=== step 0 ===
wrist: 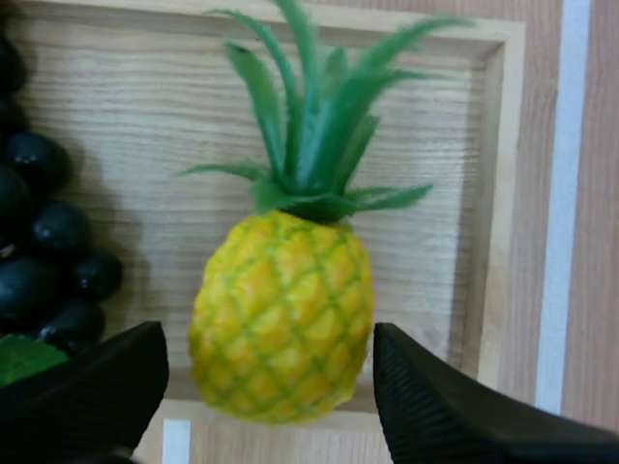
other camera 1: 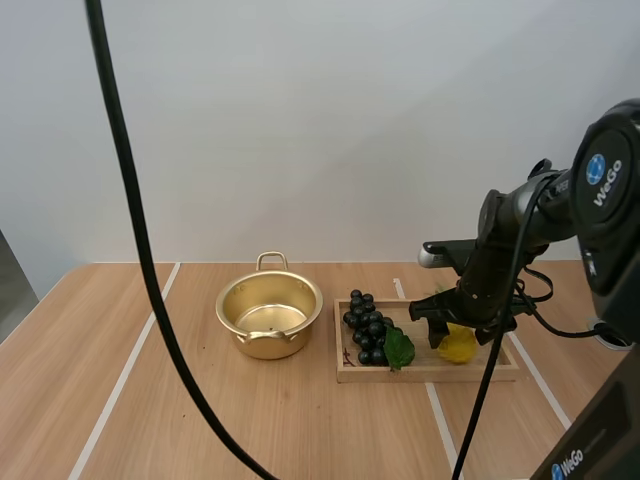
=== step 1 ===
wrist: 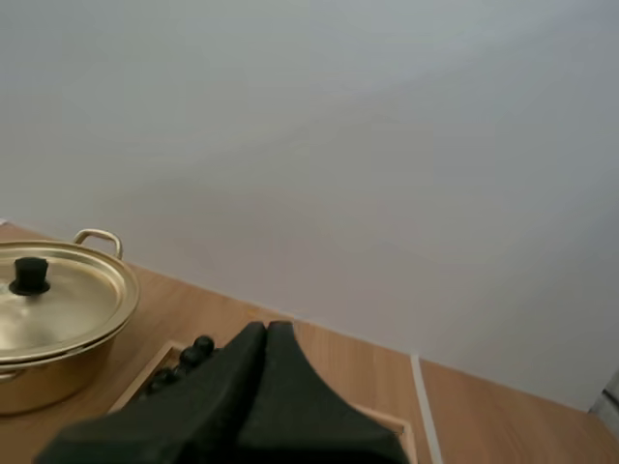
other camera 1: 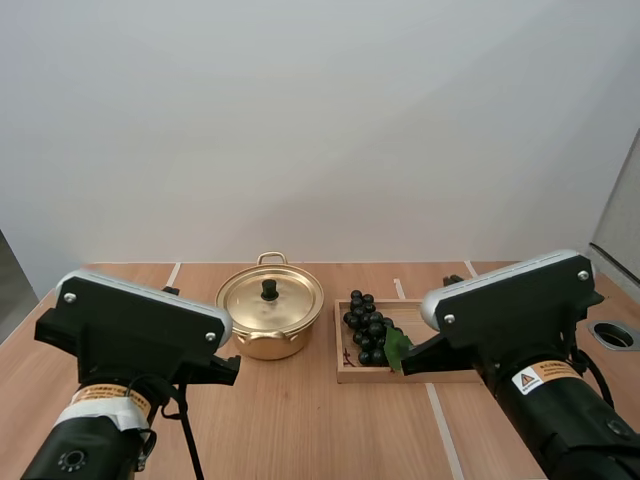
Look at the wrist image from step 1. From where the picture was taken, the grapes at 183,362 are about 335 mm away.
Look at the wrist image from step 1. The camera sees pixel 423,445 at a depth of 383 mm.
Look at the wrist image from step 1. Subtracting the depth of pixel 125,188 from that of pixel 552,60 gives -108 mm.
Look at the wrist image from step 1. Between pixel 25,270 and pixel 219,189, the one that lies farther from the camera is pixel 219,189.
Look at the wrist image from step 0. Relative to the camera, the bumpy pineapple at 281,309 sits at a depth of 101 mm.
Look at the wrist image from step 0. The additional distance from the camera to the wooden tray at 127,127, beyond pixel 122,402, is 63 mm.
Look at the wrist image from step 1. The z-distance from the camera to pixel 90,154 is 483 mm.
